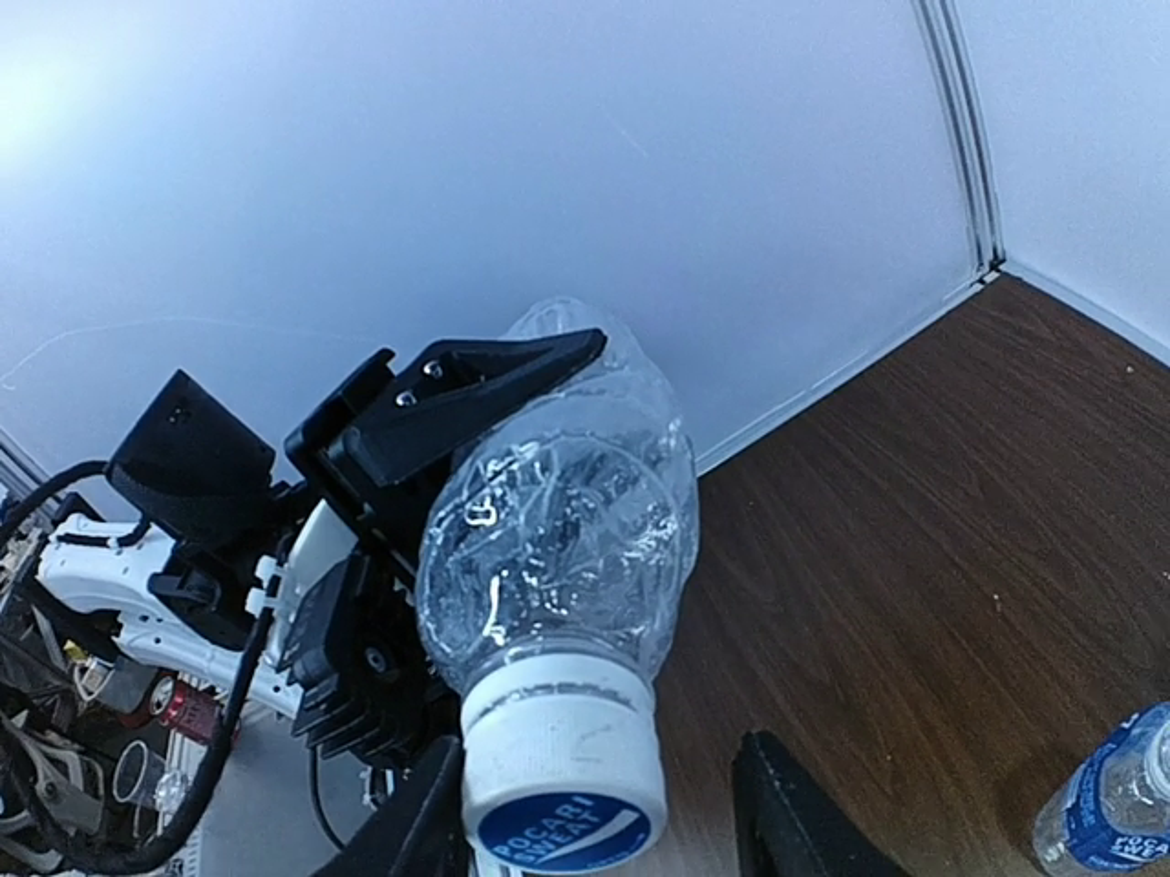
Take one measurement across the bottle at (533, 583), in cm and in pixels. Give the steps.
Actual size ≈ 5.2 cm
Opposite edges: (420, 571), (678, 600)
Size in pixels = √((678 - 420)² + (600 - 571)²) = 260 px
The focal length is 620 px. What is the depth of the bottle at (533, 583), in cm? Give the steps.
Depth = focal length × actual size / size in pixels = 620 × 5.2 / 260 = 12.4 cm
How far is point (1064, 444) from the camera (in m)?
0.415
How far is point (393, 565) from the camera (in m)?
0.200
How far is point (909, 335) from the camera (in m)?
0.598
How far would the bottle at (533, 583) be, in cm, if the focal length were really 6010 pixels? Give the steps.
Depth = focal length × actual size / size in pixels = 6010 × 5.2 / 260 = 120.2 cm
